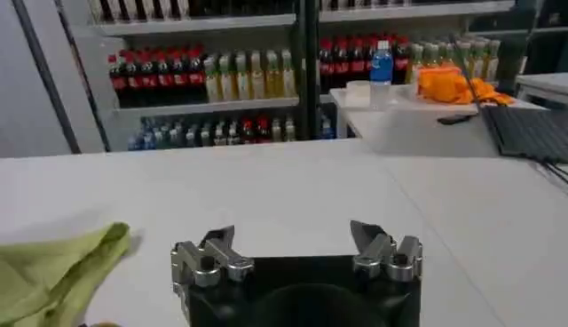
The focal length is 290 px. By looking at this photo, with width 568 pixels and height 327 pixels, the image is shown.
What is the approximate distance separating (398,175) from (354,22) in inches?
48.18

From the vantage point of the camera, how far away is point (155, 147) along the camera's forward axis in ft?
4.635

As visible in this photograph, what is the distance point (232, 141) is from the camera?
4.657 ft

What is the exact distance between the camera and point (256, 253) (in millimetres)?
384

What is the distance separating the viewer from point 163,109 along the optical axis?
1.327 m

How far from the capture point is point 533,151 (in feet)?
1.935

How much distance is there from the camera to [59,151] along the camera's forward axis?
204.8 centimetres

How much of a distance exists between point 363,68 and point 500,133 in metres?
0.799

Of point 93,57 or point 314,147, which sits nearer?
point 314,147

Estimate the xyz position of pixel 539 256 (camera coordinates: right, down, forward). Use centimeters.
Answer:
(31.1, 10.9, 35.1)

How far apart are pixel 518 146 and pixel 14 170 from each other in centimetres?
112.8

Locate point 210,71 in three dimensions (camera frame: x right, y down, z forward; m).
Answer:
(-0.343, -0.437, 1.320)

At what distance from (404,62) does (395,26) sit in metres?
0.304

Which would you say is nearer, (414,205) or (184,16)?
(414,205)

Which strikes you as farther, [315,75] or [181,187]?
[315,75]

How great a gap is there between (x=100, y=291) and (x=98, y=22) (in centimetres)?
130.3

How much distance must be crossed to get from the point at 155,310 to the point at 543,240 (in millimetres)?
489

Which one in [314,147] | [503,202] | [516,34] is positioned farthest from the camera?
[516,34]

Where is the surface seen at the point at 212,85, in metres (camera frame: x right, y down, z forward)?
(-0.337, -0.375, 1.329)

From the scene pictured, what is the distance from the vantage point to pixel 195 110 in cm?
134.2

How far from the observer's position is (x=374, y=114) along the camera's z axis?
2.924 ft

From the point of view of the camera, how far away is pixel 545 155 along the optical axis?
22.67 inches

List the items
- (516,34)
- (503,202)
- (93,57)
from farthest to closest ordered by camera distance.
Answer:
(93,57) > (516,34) > (503,202)
